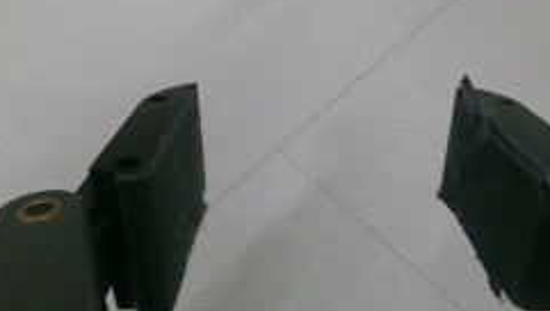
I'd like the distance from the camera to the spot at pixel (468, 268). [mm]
136
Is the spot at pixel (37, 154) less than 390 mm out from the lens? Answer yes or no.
yes
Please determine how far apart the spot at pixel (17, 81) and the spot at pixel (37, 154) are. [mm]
32
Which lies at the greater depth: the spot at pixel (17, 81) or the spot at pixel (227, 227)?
spot at pixel (17, 81)
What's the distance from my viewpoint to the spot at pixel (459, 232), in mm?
141
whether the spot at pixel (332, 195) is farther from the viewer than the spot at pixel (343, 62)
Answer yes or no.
no
